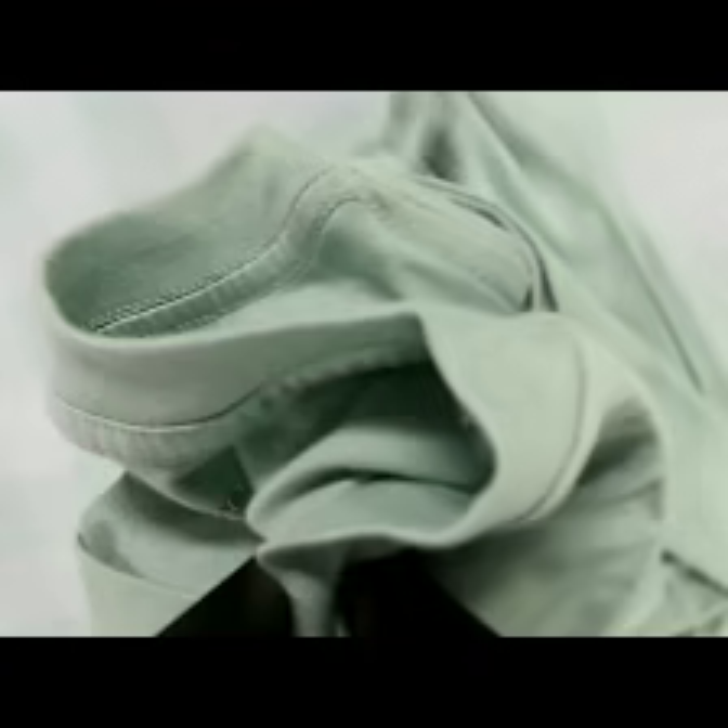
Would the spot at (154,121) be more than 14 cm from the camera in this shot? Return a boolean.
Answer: true
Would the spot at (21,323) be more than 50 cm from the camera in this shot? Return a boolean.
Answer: false
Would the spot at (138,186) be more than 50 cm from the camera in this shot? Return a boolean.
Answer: false
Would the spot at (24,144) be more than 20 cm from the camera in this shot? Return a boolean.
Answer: true
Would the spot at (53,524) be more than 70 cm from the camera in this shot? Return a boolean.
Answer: false
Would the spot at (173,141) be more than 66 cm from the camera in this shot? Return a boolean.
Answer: false
